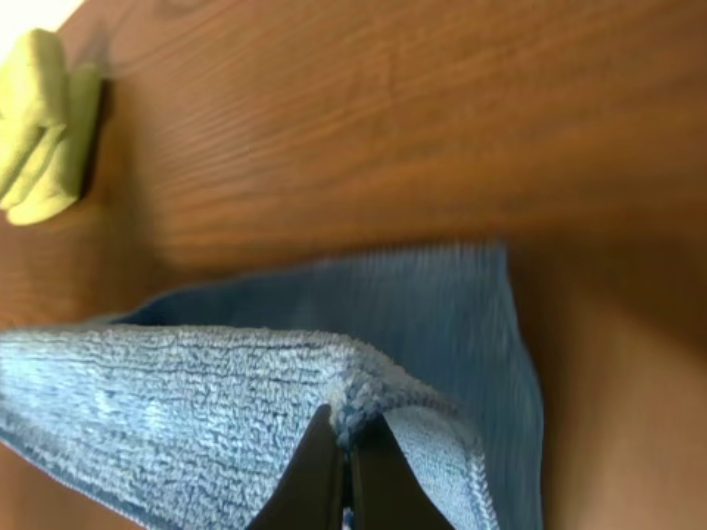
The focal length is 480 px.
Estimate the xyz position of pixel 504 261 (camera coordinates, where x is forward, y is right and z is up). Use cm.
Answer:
(16.9, 5.3, 0.1)

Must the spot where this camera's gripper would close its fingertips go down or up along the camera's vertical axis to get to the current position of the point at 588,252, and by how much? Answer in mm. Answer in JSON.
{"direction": "up", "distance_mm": 38}

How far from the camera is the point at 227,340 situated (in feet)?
0.55

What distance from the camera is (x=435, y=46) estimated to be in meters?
0.20

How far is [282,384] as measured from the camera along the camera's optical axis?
14.7 centimetres

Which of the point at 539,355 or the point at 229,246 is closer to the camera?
the point at 539,355

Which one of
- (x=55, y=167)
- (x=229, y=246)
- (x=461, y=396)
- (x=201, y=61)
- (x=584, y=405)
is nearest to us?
(x=584, y=405)

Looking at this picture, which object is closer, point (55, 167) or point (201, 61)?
point (201, 61)

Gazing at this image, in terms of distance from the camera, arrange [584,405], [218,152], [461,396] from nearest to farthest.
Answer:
[584,405] → [461,396] → [218,152]

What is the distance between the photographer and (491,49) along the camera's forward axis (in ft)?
0.60

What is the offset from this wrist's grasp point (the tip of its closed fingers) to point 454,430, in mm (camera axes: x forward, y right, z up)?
(32, 30, -9)

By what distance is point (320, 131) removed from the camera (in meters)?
0.23

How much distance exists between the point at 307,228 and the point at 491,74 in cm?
10.5

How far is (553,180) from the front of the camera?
0.534 feet

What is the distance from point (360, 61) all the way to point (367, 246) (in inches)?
3.59

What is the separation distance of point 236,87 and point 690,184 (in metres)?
0.24

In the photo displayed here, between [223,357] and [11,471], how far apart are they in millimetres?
391

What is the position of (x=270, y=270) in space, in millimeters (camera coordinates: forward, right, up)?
(243, -43, -3)

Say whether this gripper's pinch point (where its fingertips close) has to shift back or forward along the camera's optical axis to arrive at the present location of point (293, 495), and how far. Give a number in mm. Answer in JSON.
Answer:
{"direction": "back", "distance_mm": 31}

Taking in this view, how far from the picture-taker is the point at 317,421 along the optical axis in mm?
85

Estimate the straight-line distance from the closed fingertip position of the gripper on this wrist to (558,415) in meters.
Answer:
0.09

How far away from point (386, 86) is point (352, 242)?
7.2 centimetres

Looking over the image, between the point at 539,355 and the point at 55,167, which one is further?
the point at 55,167

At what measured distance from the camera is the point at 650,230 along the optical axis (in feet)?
0.47

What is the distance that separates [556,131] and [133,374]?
0.609 feet

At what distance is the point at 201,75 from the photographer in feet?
1.03

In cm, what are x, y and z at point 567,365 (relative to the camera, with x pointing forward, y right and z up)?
(15.1, 6.7, -3.2)
